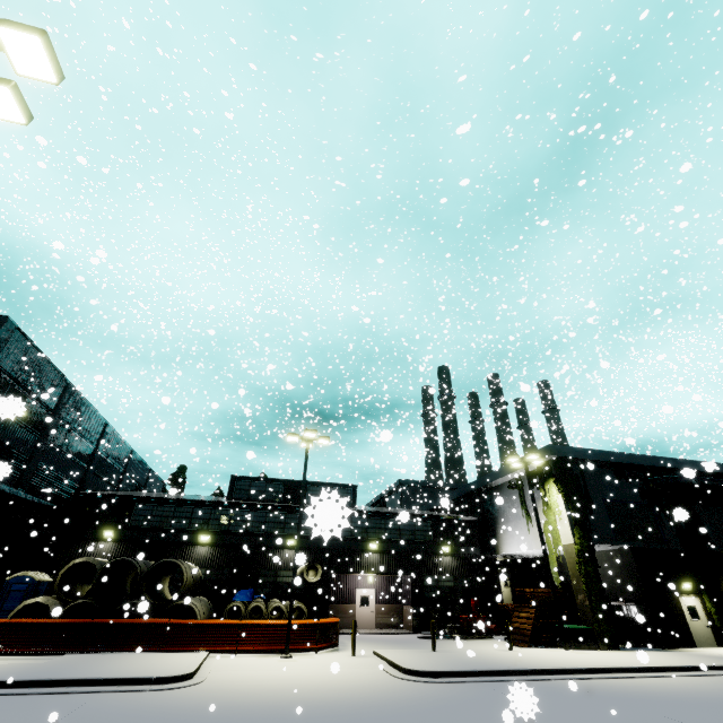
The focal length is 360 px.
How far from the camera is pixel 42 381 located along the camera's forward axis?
949 inches

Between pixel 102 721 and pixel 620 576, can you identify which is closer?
pixel 102 721

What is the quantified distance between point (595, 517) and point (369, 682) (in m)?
18.0

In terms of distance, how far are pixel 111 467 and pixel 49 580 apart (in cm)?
1774

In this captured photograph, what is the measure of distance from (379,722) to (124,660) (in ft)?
35.3

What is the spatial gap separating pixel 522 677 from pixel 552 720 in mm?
4992

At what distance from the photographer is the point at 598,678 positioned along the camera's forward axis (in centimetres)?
1363

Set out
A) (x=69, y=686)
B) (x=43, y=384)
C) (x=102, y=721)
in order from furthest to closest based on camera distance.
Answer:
(x=43, y=384) > (x=69, y=686) > (x=102, y=721)

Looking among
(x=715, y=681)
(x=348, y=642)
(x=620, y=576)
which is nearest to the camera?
(x=715, y=681)

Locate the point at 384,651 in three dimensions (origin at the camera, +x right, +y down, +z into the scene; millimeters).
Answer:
(1076, 13464, 16797)

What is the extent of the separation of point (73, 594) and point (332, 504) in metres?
26.1

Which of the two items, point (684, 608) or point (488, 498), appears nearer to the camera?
point (684, 608)

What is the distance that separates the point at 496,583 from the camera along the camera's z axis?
93.5ft

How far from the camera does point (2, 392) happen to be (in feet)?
69.1

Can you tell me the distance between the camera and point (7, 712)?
8812 mm

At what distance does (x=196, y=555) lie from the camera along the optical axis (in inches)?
967

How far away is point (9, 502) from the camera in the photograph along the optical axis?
20.8 m

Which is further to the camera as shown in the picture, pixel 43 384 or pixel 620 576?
pixel 43 384

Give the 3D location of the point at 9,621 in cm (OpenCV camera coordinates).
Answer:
(-1419, 1050, 1458)

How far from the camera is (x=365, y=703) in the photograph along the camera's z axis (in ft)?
33.2

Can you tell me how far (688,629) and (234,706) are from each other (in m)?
25.4

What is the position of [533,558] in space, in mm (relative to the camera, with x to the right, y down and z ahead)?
(14453, 16538, 30328)

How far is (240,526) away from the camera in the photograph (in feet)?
85.8
